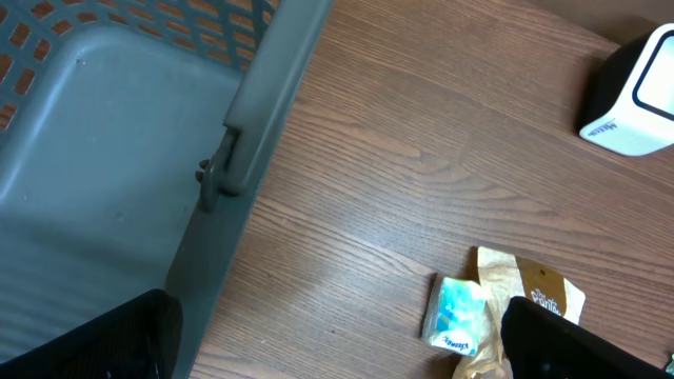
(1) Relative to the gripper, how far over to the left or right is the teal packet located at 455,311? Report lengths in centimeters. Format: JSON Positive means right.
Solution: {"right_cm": 12.1}
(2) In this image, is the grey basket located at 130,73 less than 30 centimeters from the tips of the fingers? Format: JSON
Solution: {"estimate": false}
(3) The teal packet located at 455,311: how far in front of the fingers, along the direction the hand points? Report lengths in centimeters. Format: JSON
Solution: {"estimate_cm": 19.1}
